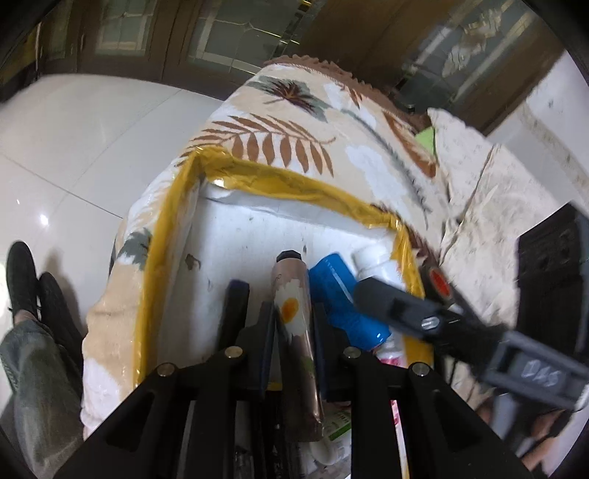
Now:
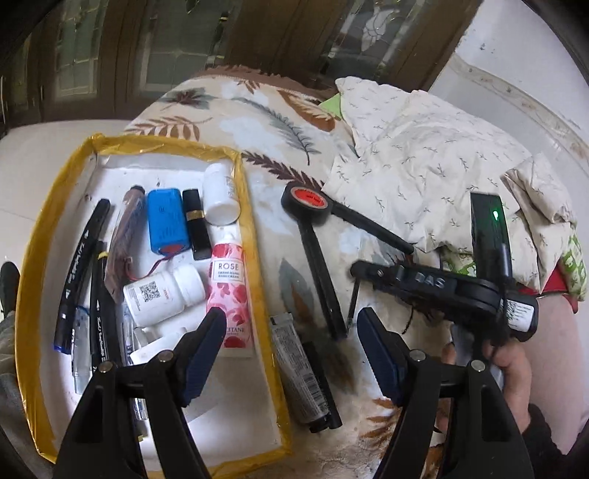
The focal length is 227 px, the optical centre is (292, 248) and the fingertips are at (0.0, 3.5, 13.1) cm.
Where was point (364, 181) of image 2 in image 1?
[469, 261]
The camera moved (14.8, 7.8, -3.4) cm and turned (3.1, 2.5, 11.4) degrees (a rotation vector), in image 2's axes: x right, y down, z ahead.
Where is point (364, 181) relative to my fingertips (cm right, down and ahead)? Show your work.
Match in image 1: (469, 261)
Lens distortion: too large to triangulate
Depth ≈ 30.8 cm
Right of the camera ≈ 10.4 cm
Down from the camera ≈ -9.9 cm
From the fingertips = (right, down, depth) - fingertips = (10.4, -9.9, 30.8) - (0.0, 3.5, 13.1) = (10.4, -13.4, 17.7) cm
Between the fingers? no
